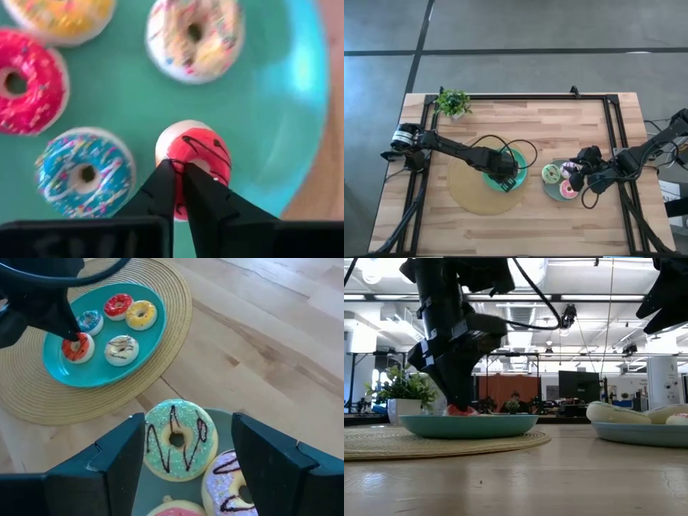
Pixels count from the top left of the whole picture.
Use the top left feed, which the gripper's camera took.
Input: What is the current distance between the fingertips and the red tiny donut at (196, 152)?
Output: 1.2 cm
